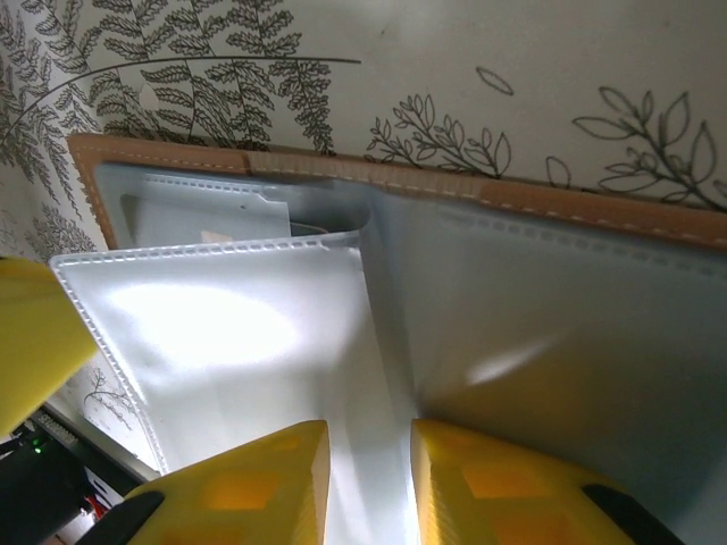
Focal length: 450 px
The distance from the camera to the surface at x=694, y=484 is 7 cm.
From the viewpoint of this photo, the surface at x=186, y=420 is 13 cm away.
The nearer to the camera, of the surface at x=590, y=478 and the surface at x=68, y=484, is the surface at x=590, y=478.
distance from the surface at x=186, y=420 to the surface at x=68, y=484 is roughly 24 cm
